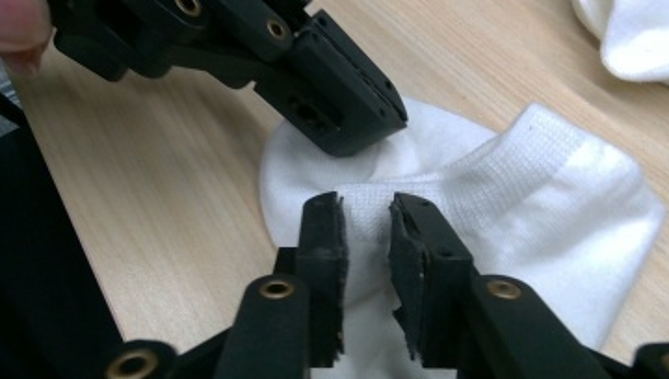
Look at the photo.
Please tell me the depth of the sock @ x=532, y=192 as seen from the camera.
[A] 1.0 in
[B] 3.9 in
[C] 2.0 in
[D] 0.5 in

[B] 3.9 in

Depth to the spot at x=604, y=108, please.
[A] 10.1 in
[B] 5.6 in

[B] 5.6 in

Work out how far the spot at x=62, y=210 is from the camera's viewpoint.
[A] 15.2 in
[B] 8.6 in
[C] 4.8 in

[B] 8.6 in

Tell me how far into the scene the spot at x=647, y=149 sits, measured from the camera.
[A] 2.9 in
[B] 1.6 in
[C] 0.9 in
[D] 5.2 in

[D] 5.2 in

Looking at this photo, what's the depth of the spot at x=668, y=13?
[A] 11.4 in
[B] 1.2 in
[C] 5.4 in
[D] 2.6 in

[C] 5.4 in

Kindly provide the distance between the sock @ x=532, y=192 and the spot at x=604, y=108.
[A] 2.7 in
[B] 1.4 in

[A] 2.7 in

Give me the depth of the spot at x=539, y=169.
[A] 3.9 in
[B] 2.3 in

[A] 3.9 in

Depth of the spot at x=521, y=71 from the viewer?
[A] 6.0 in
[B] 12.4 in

[A] 6.0 in

